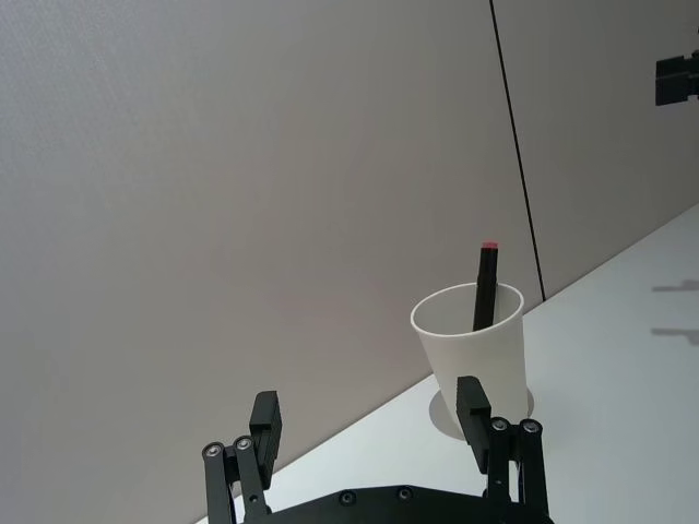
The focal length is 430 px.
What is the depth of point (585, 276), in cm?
54.8
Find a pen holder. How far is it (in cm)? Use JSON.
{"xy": [488, 354], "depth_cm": 30.2}
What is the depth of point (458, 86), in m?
0.428
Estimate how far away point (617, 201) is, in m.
0.571
